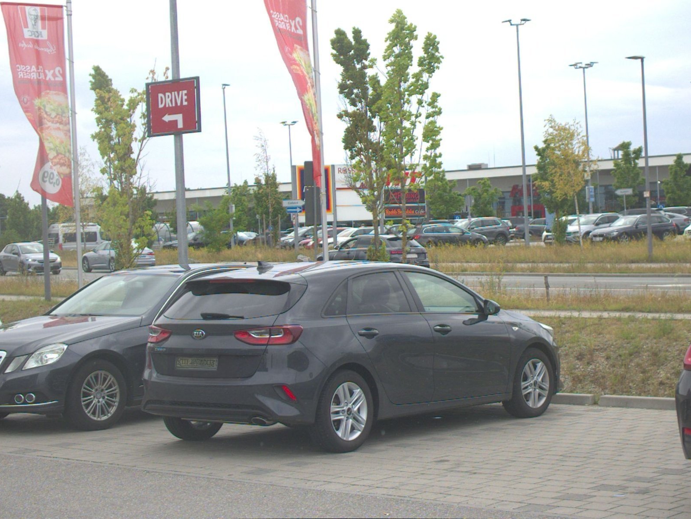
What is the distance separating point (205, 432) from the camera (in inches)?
481

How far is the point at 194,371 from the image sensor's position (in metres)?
11.6

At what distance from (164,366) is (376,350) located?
1.66 metres

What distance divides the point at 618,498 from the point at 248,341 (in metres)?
3.14

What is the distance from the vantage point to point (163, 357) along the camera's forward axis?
1167 cm

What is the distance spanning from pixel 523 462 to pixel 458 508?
193 cm

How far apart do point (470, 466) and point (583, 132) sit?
46.8 meters

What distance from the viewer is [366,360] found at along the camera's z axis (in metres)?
11.3

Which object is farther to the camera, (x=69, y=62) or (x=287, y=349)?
(x=69, y=62)

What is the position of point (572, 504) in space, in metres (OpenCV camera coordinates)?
(1.36, 1.46, 8.88)

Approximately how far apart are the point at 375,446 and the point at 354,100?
22978 millimetres

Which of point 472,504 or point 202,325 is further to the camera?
point 202,325

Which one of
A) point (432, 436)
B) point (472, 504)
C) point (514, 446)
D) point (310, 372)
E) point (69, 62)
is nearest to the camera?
point (472, 504)

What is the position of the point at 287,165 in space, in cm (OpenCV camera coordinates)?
(-301, -486, 7683)

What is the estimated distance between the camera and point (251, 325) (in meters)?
11.1

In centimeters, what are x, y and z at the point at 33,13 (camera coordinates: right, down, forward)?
(-606, -473, 2872)

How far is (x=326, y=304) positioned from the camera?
1121cm

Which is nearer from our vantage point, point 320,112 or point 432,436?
point 432,436

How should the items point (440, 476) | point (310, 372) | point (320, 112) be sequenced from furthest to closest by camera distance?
point (320, 112)
point (310, 372)
point (440, 476)

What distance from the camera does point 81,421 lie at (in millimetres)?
13054

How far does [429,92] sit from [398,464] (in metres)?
10.4

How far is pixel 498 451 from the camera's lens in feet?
36.9

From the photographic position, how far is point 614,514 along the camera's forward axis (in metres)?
8.50
